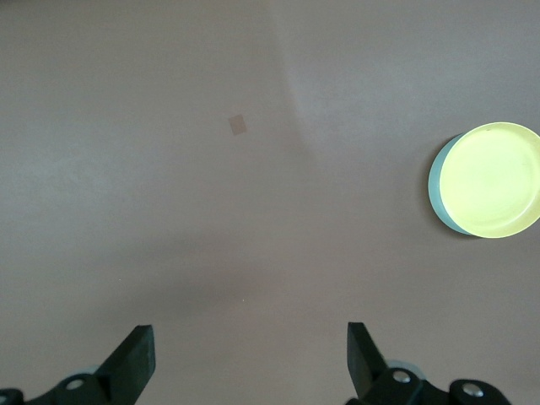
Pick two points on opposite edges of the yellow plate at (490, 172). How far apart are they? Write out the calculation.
Actual size ≈ 18.7 cm
Opposite edges: (489, 124), (489, 237)
Size in pixels = 237 - 124 = 113 px
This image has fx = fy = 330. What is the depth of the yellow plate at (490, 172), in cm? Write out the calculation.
Distance = focal length · actual size / size in pixels = 330 · 18.7 / 113 = 54.6 cm
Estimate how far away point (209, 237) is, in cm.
56.7
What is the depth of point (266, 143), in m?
0.55
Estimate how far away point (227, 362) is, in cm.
59.5
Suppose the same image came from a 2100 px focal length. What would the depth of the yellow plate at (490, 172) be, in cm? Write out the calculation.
Distance = focal length · actual size / size in pixels = 2100 · 18.7 / 113 = 347.5 cm
